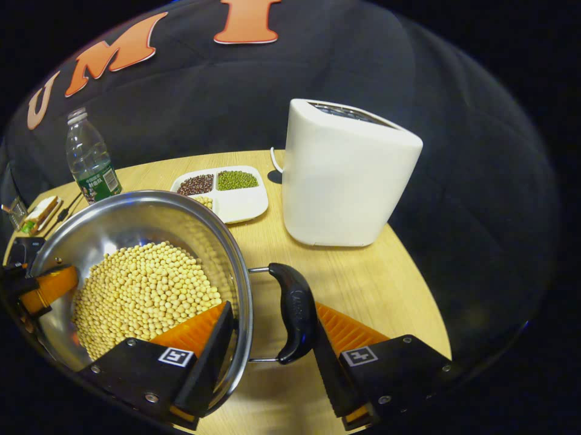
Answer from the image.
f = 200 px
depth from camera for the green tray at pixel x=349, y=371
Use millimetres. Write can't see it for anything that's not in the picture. can't see it
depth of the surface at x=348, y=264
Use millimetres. The depth is 212 mm.
